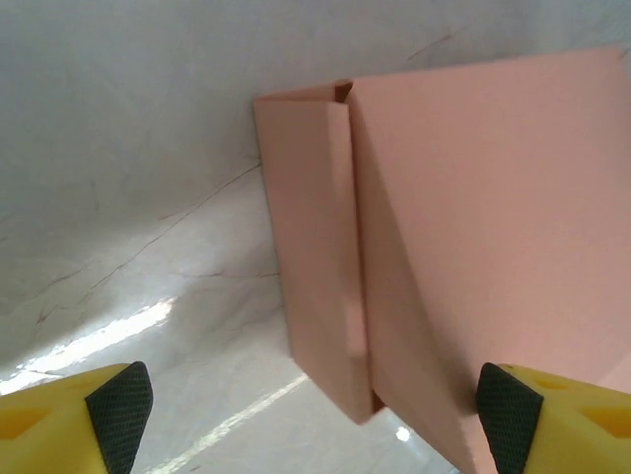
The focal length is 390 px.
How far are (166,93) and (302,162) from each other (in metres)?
0.040

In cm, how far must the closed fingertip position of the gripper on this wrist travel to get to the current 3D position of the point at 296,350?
5.7

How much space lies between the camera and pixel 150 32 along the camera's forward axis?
0.096 meters

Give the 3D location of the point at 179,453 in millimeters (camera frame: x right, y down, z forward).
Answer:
(-46, 76, 135)

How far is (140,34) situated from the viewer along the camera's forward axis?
9.5 centimetres

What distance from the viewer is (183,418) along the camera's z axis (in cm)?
13.3

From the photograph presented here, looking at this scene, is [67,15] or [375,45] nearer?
[67,15]

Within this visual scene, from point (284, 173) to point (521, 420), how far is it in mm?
82

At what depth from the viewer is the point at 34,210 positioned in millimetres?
92

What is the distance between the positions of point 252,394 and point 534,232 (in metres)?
0.113

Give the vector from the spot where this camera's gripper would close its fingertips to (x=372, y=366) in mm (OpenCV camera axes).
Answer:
(18, 3, 24)

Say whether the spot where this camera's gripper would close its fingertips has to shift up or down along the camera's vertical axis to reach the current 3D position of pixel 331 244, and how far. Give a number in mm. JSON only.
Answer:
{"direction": "up", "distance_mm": 34}

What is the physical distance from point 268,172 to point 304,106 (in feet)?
0.104

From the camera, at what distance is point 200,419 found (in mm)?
137

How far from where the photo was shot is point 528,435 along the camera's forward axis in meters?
0.073

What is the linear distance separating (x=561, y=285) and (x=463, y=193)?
51mm

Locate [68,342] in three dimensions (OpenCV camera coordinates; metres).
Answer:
(-0.066, 0.028, 0.104)

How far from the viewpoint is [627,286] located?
0.142 m

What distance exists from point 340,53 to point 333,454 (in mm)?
177

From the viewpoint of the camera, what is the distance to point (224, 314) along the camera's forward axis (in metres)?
0.131

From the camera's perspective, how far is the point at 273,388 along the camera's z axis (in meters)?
0.153

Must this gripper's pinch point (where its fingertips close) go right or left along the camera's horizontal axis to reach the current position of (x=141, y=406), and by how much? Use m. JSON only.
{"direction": "left", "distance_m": 0.040}

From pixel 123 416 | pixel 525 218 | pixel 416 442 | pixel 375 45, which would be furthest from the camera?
pixel 416 442

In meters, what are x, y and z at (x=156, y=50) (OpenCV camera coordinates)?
(-0.039, -0.048, 0.098)

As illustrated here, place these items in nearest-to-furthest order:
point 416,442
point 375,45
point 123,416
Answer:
point 123,416
point 375,45
point 416,442

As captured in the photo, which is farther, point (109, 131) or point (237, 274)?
point (237, 274)

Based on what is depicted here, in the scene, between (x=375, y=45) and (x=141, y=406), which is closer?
(x=141, y=406)
